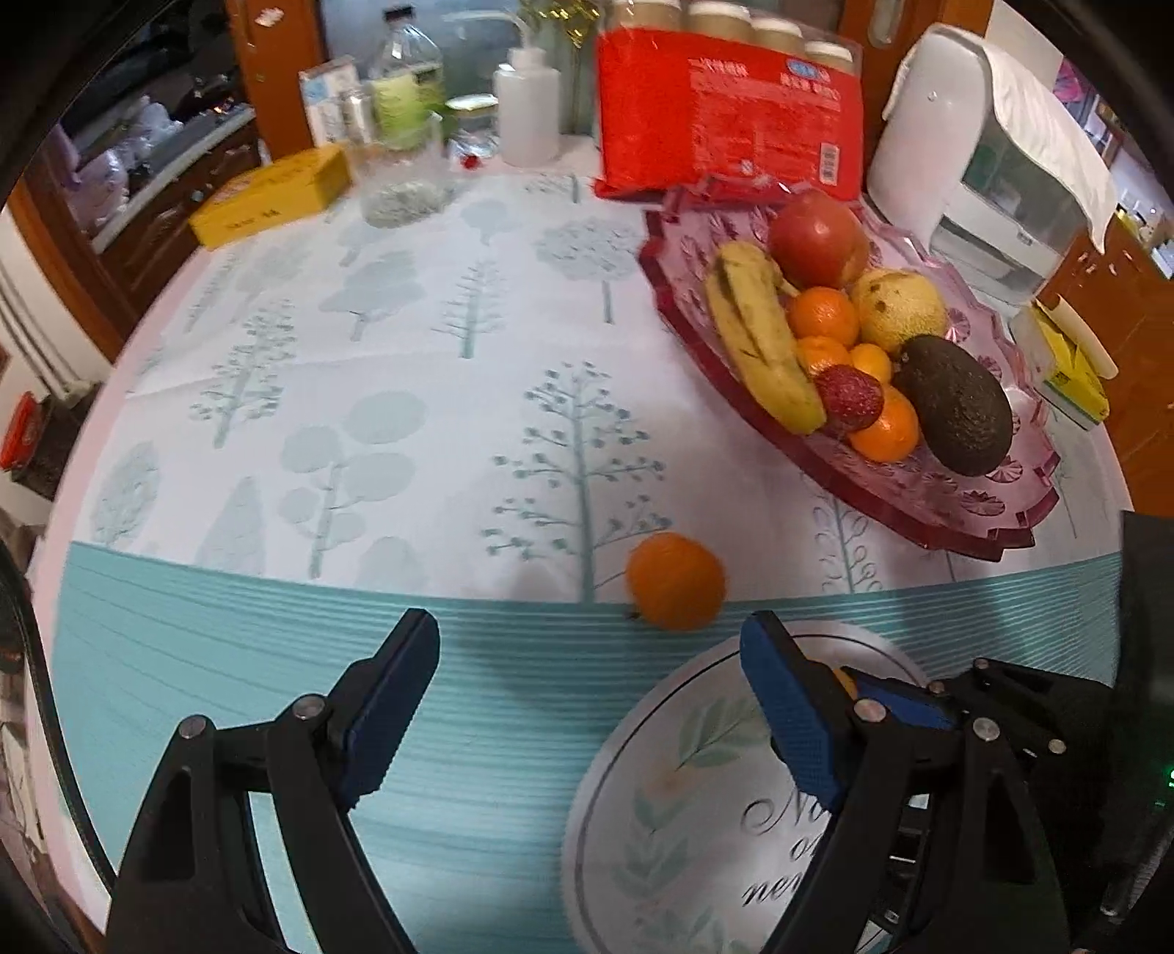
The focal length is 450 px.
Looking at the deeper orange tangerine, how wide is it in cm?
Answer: 3.9 cm
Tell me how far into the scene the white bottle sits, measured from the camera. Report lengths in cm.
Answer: 30.3 cm
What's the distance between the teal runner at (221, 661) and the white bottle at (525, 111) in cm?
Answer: 48.1 cm
